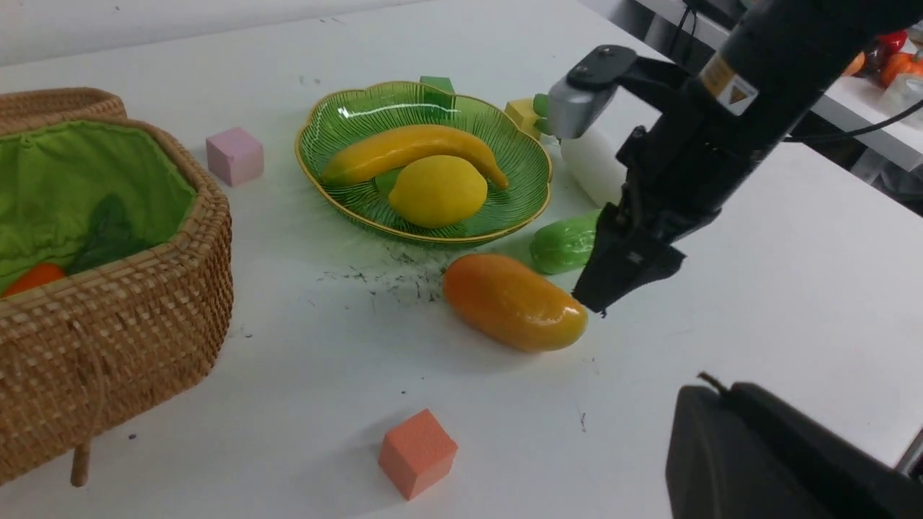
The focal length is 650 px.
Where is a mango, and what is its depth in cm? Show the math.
Position in the image: (514, 303)
Edge pixels: (447, 267), (577, 340)
Size in the image = √((577 − 447)² + (340 − 267)²) = 149 px
Real size ≈ 11.8 cm
Depth = focal length × real size / size in the image = 650 × 11.8 / 149 = 51.5 cm
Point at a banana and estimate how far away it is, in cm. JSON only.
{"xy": [404, 147], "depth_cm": 62.8}
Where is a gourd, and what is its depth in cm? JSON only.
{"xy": [566, 241], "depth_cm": 58.4}
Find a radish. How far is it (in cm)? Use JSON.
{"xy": [595, 162], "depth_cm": 67.0}
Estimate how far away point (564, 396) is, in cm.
51.9
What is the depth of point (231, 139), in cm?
58.7
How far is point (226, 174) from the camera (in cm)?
58.6
